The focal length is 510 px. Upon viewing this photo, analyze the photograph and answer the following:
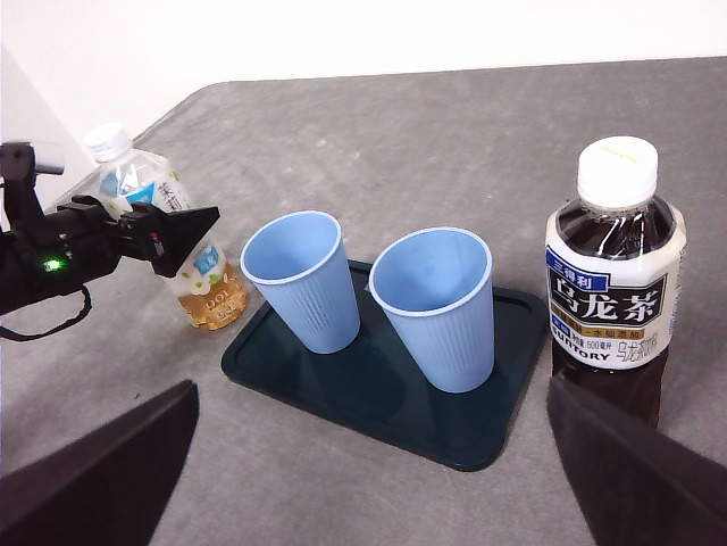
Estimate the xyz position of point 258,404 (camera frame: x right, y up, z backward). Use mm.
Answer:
(-94, -110, -425)

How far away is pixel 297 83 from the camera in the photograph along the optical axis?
0.875m

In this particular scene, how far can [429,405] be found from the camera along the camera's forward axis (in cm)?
37.7

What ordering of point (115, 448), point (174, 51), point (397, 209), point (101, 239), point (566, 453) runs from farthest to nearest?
point (174, 51)
point (397, 209)
point (101, 239)
point (566, 453)
point (115, 448)

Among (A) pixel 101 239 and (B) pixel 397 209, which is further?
(B) pixel 397 209

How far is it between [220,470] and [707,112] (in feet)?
1.872

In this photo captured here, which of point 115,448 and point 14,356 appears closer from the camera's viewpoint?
point 115,448

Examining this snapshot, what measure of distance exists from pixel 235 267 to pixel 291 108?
357 millimetres

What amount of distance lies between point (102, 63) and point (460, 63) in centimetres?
72.5

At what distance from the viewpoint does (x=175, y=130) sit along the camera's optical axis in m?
0.877

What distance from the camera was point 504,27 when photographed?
0.672 m

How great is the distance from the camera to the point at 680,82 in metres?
0.573

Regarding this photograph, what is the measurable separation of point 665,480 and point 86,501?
9.1cm

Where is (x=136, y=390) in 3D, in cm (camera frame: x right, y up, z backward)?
(-21.8, -11.0, -47.6)

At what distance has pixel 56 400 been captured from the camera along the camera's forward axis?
496 mm

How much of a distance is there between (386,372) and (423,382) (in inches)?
1.27

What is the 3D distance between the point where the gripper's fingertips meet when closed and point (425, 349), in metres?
0.221

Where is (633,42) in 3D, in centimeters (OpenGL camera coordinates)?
(31.3, 27.4, -61.7)

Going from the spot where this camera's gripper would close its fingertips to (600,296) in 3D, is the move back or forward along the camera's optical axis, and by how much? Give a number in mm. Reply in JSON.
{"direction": "forward", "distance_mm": 107}

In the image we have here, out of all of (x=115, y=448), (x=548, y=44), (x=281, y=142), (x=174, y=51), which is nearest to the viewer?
(x=115, y=448)

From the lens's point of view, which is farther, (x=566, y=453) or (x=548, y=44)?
(x=548, y=44)

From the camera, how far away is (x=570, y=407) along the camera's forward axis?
10.8 centimetres

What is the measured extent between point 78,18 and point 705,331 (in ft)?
3.640

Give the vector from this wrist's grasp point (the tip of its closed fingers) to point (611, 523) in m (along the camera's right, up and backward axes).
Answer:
(0.044, -0.017, 0.027)

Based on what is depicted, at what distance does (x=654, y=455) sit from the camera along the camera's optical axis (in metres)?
0.084

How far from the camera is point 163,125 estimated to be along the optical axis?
0.910 meters

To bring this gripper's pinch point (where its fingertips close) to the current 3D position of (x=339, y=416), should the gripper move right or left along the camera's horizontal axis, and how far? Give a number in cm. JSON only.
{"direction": "left", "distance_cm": 2.6}
